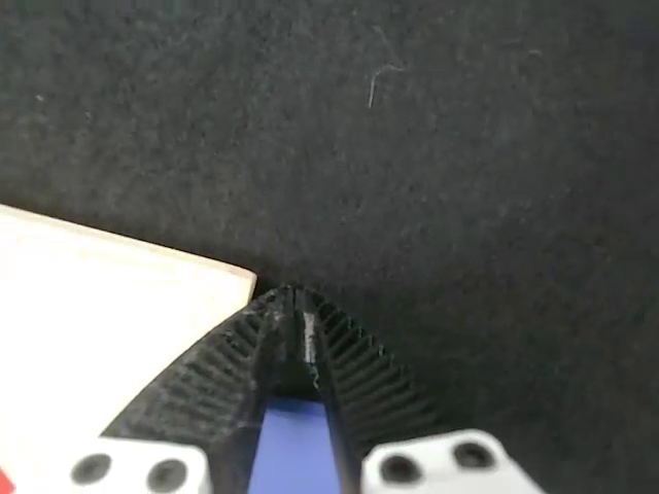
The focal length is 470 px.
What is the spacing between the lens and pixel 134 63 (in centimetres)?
10.6

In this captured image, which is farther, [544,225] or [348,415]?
[544,225]

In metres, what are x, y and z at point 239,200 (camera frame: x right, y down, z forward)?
(-0.020, -0.010, 0.113)

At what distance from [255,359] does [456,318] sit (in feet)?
0.173

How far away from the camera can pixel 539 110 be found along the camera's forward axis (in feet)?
0.367

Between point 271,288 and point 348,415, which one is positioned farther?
point 271,288

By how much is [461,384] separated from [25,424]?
113 millimetres

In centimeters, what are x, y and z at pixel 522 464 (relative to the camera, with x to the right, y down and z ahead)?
(5.4, 6.1, 12.8)

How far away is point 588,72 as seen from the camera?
0.363 ft

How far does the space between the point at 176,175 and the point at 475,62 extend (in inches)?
2.94

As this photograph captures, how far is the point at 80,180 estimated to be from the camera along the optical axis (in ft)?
0.362

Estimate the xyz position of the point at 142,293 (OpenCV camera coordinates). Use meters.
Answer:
(-0.044, 0.013, 0.115)

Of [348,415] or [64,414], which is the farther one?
[64,414]

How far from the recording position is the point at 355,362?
101 mm

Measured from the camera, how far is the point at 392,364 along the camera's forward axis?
0.100 metres

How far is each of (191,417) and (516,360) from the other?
8.3 centimetres

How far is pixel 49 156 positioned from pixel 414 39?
0.089 metres

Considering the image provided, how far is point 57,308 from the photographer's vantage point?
11.5 cm

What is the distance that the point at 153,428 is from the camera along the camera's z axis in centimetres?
8.2

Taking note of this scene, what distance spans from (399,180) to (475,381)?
0.186 feet

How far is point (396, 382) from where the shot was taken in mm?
95
